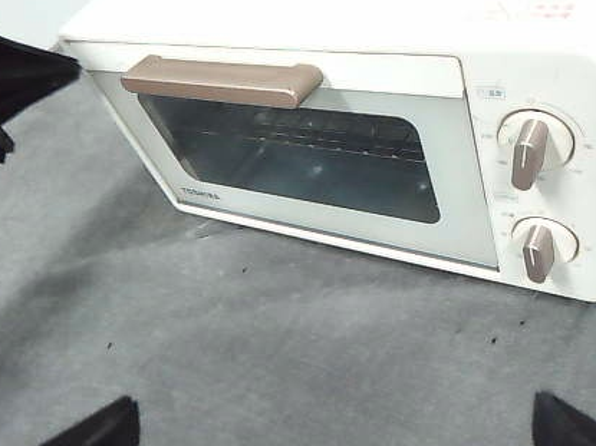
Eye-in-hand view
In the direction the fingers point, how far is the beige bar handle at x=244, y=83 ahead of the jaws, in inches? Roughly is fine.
10 inches

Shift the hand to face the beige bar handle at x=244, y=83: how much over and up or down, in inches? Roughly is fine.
2 inches to the left, then 1 inch up

